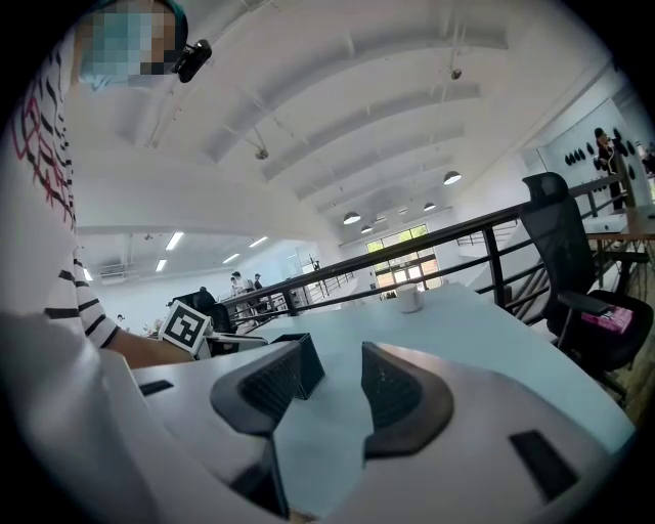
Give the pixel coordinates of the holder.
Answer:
(304, 360)

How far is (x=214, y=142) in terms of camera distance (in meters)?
2.014

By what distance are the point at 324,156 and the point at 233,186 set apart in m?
2.485

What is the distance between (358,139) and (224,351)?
472.6cm

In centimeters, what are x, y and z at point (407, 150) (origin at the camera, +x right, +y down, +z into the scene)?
(235.7, -342.9, 376.5)

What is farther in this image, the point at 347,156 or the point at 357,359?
the point at 347,156

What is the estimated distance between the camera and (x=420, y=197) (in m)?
5.980

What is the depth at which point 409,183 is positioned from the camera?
559.5 cm

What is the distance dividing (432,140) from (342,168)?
9.716 ft

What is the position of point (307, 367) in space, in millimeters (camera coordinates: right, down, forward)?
(-49, 231, 307)

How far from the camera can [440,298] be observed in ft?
1.826

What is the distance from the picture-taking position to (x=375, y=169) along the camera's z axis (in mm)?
4590

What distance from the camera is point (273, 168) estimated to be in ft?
11.595

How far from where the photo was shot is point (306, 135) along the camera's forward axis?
9.492 feet

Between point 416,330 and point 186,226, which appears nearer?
point 416,330

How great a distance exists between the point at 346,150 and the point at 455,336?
4.740 m

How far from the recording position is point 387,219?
6659mm

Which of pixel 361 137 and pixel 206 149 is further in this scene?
pixel 361 137
